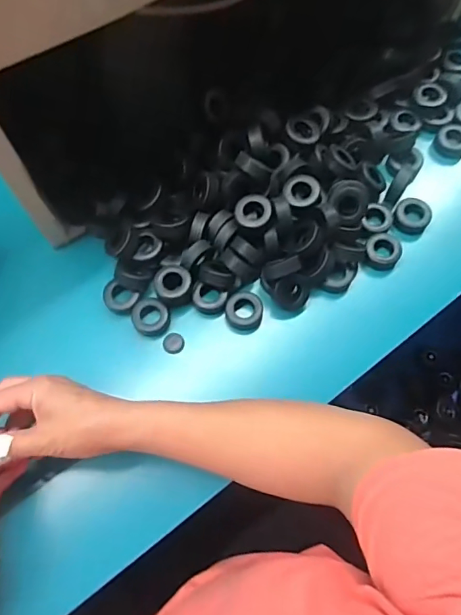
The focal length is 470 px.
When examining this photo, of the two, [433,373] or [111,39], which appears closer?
[111,39]

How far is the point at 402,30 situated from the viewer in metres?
0.57

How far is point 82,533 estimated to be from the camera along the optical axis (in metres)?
0.43

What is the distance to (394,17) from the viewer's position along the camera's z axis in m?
0.56

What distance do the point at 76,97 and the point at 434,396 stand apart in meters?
0.63

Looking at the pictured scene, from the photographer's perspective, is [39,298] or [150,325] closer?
[150,325]

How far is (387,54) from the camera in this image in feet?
1.86

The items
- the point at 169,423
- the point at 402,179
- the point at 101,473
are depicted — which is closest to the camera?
the point at 169,423

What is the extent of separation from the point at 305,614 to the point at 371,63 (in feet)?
1.84

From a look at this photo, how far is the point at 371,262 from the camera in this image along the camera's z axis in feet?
1.66

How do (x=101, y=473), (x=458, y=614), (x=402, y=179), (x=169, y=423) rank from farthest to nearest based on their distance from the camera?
(x=402, y=179)
(x=101, y=473)
(x=169, y=423)
(x=458, y=614)

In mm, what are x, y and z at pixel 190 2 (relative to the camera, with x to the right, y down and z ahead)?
(-44, -328, 519)

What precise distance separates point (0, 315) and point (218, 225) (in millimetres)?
267

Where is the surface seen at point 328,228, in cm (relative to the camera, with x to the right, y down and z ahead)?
(9.7, -7.8, 47.5)

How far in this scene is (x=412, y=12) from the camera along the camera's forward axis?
1.844ft

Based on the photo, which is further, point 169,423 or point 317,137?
point 317,137

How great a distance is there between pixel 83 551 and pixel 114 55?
0.51m

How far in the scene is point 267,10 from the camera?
0.55 metres

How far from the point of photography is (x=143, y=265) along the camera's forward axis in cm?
49.2

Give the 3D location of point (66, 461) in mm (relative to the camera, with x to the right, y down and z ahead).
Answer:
(-158, 148, 439)

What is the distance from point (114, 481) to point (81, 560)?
0.240ft

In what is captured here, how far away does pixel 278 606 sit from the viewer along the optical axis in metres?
0.29

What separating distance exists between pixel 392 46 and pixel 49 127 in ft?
1.33
